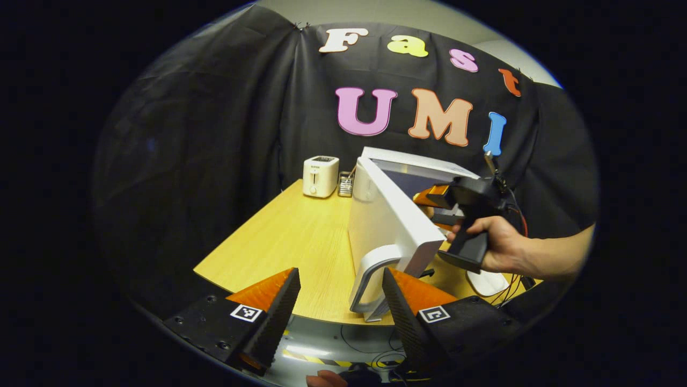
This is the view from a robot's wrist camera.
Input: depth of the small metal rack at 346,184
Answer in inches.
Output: 28.6
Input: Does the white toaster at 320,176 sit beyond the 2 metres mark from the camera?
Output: no
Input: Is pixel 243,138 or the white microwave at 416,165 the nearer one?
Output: white microwave at 416,165
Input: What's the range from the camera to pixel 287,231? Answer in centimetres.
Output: 45.6
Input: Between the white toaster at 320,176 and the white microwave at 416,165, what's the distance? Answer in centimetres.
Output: 37.1
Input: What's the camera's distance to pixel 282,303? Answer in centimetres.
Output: 8.6
